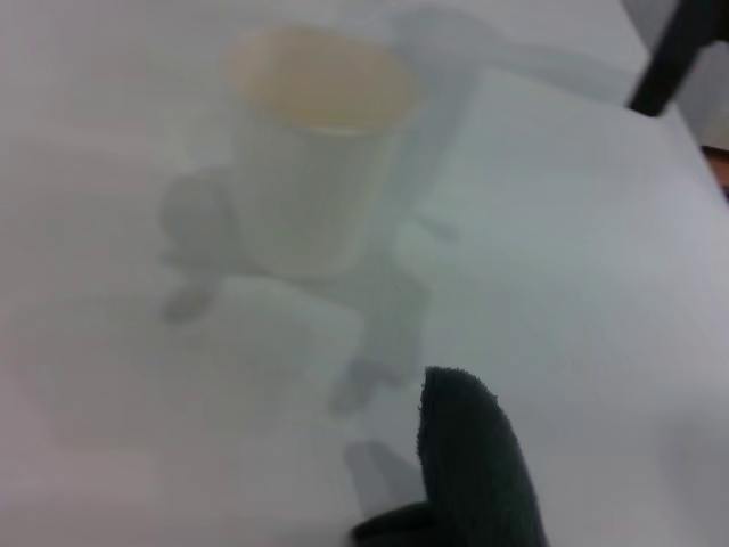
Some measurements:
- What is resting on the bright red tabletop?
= The surface is not bright red but whitish, and a pale cup rests on it.
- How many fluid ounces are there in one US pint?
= There are 16 US fluid ounces in one US pint.
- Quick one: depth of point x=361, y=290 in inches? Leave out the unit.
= 11.4
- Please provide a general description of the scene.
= A pale, blurry cup stands on a whitish surface, with several soft shadows cast around it. Dark gripper parts enter the view from the bottom and the upper right.
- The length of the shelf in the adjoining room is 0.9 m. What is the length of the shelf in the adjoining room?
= The shelf in the adjoining room is 0.9 m long.
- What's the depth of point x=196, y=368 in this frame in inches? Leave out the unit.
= 9.7
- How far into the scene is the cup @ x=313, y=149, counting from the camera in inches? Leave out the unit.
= 8.8
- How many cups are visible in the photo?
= One cup.
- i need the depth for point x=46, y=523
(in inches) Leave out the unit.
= 7.8
